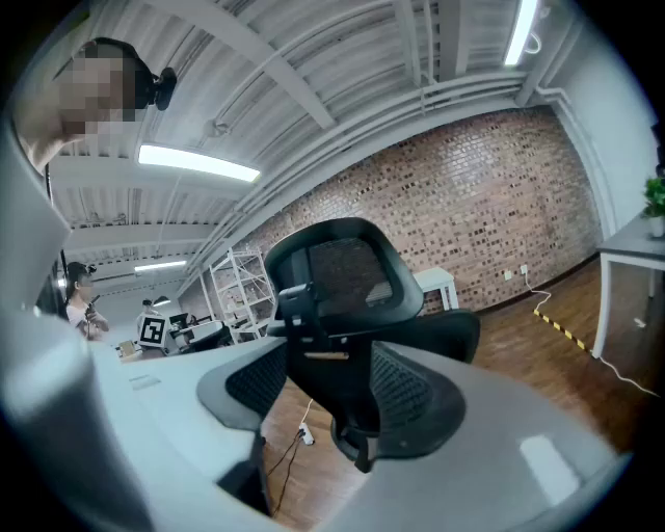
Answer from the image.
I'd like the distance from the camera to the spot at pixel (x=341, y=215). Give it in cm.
231.7 cm

